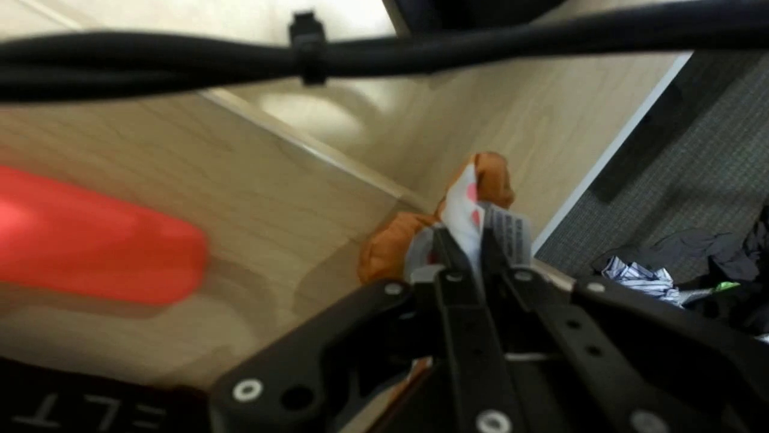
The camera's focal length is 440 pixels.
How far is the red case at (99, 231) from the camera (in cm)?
16.6
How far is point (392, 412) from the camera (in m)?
0.08
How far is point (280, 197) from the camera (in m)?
0.18
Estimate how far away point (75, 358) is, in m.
0.19
